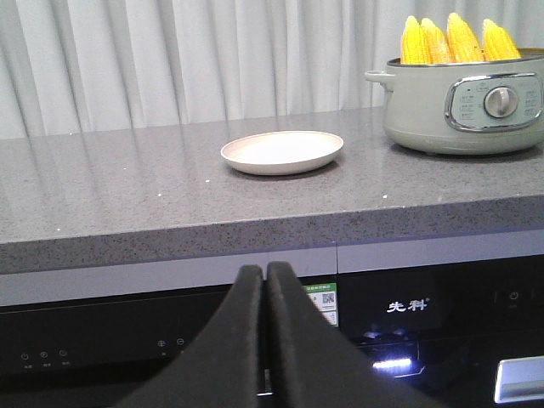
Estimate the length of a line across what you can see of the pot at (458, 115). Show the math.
Actual size ≈ 12.4 cm
Opposite edges: (454, 63), (461, 154)
Apparent size = √((461 - 454)² + (154 - 63)²) = 91 px
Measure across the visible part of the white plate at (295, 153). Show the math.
Actual size ≈ 18.8 cm
Opposite edges: (221, 153), (337, 153)
Apparent size = 337 - 221 = 116 px
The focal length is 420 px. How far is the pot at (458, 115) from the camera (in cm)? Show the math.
Distance from the camera = focal length · actual size / apparent size = 420 · 12.4 / 91 = 57.2 cm
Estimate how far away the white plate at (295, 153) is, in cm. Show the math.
Distance from the camera = focal length · actual size / apparent size = 420 · 18.8 / 116 = 68.1 cm
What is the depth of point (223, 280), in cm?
52.2
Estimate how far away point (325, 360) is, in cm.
7.3
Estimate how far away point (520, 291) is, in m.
0.54
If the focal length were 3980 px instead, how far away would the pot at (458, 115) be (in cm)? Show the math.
Distance from the camera = focal length · actual size / apparent size = 3980 · 12.4 / 91 = 542.3 cm
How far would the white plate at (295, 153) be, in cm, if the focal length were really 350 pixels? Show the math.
Distance from the camera = focal length · actual size / apparent size = 350 · 18.8 / 116 = 56.7 cm
